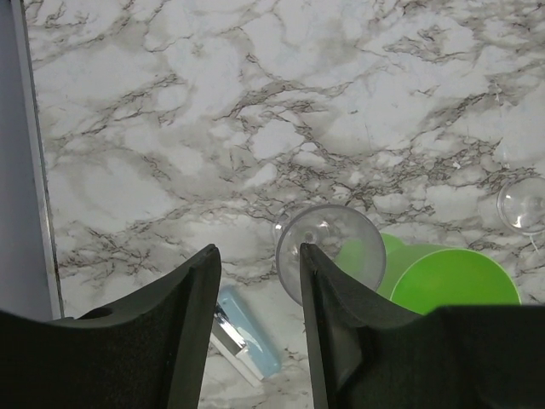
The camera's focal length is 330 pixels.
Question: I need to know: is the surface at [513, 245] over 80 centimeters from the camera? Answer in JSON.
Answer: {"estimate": false}

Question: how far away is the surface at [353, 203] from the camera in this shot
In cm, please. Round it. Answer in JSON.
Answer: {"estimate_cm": 37}

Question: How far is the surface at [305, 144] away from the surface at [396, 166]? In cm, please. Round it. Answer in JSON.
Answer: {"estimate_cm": 10}

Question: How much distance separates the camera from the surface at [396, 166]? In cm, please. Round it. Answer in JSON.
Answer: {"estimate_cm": 37}

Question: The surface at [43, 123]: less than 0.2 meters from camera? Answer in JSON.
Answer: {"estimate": false}

